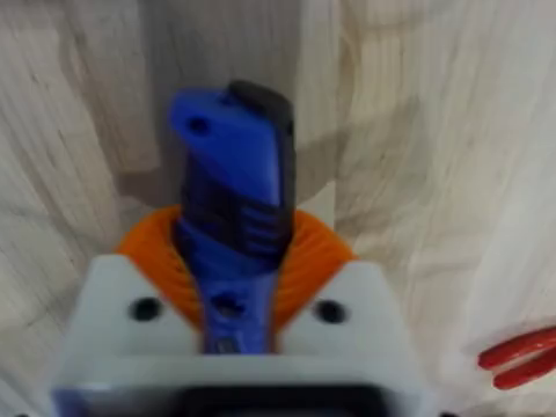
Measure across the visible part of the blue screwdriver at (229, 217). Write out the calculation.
Actual size ≈ 4.9 cm
Opposite edges: (176, 219), (293, 216)
Apparent size = √((293 - 176)² + (219 - 216)²) = 117 px
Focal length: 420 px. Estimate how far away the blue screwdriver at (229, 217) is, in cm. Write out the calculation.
Distance from the camera = focal length · actual size / apparent size = 420 · 4.9 / 117 = 17.6 cm
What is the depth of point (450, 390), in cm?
38.8
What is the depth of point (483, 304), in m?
0.300
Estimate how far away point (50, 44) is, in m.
0.153
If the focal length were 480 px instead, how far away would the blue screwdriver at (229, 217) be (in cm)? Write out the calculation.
Distance from the camera = focal length · actual size / apparent size = 480 · 4.9 / 117 = 20.1 cm
